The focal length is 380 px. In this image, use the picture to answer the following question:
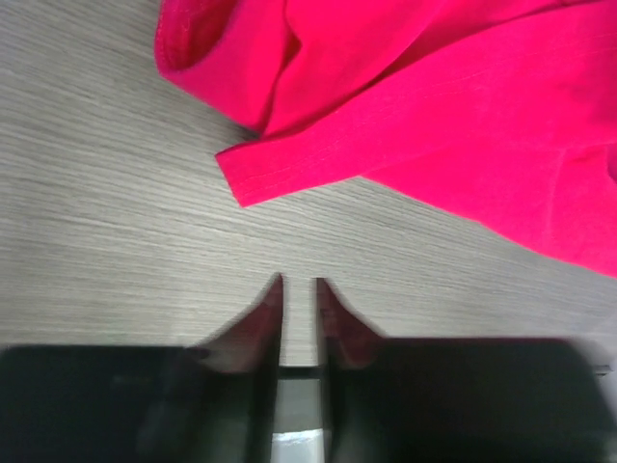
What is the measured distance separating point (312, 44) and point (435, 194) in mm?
121

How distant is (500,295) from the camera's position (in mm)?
366

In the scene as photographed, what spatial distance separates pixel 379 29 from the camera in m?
0.139

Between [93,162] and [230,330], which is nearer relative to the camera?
[230,330]

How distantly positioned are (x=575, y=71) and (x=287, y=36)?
5.84 inches

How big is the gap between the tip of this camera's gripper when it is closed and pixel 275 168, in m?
0.049

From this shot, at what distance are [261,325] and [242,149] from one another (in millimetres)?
85

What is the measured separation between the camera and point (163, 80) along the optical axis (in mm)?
145

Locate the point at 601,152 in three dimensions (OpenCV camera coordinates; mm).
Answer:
(194, -54, 249)

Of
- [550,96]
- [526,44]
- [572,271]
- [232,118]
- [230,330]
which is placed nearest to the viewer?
[230,330]

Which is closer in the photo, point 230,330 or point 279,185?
point 230,330

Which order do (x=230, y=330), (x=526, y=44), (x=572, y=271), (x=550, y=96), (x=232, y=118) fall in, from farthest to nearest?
(x=572, y=271) → (x=550, y=96) → (x=526, y=44) → (x=232, y=118) → (x=230, y=330)

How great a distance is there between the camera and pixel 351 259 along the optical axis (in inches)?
10.06

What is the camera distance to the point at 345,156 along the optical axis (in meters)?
0.171

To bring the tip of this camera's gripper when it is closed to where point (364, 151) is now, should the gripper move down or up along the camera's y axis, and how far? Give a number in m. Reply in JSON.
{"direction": "up", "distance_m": 0.056}

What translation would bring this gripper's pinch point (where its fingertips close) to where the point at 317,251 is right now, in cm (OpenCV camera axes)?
(0.9, -0.7, 9.0)

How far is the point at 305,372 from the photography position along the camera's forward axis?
0.345 m

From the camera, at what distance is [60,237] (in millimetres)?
175

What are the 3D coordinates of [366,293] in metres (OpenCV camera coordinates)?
(0.044, 0.046, 0.289)

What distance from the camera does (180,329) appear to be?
0.249 m

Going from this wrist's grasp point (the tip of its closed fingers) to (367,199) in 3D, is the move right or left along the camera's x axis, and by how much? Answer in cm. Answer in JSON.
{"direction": "right", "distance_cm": 3.8}

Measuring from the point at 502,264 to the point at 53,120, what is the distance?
13.02 inches

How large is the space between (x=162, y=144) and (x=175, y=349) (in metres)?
0.146

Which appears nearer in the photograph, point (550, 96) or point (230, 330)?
point (230, 330)

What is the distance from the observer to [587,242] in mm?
322

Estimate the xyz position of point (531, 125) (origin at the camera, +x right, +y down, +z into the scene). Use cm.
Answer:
(11.6, -5.6, 19.6)

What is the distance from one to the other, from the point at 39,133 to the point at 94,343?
142mm
